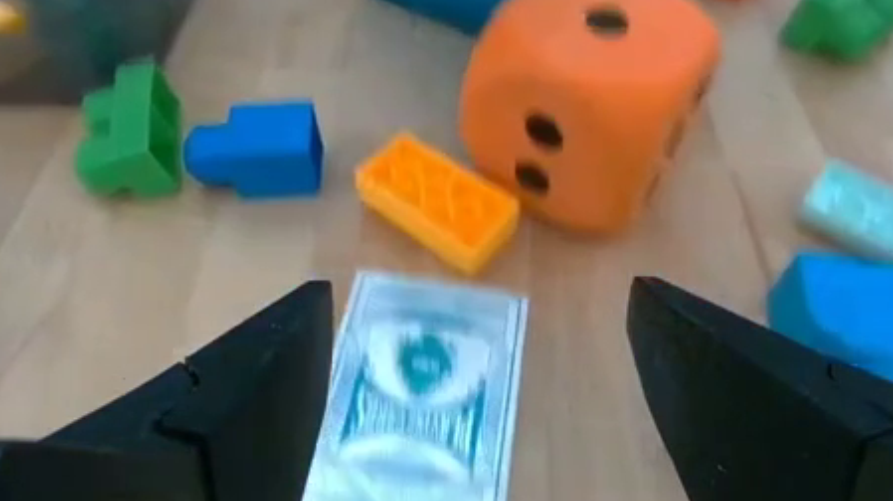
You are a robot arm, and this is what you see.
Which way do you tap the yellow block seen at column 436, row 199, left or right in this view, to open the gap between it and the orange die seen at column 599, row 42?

left

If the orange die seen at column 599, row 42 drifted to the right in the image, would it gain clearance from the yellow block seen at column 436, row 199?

yes

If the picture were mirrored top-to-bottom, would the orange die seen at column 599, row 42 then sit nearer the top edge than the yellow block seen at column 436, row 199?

no

